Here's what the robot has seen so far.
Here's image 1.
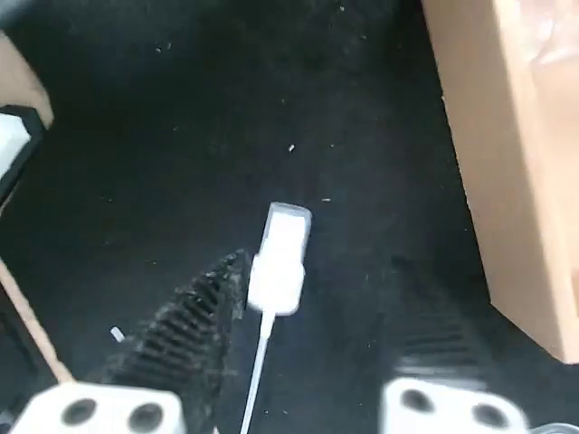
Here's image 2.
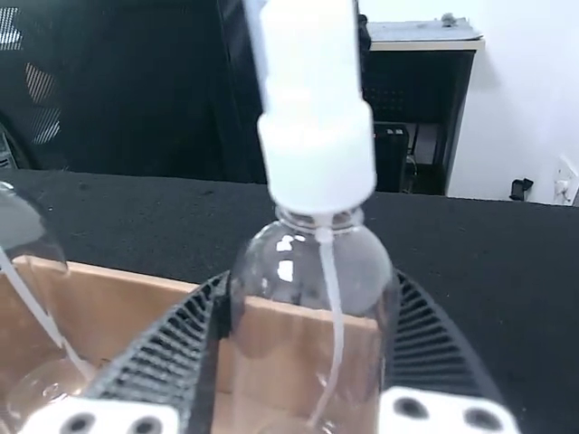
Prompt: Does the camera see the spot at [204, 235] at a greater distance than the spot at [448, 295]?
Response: yes

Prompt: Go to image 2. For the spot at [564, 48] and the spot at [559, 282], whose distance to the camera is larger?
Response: the spot at [564, 48]

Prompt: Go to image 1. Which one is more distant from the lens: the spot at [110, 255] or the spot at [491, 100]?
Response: the spot at [110, 255]

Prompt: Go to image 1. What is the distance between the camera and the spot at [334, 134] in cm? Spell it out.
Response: seventeen centimetres

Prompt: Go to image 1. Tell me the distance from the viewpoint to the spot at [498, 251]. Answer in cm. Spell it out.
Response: seventeen centimetres

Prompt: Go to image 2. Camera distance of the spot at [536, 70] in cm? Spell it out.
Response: one hundred twenty centimetres

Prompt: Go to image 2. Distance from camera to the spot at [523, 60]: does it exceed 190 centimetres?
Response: no

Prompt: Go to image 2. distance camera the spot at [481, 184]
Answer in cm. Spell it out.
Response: one hundred forty-six centimetres

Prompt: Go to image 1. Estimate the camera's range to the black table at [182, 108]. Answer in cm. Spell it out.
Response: seventeen centimetres

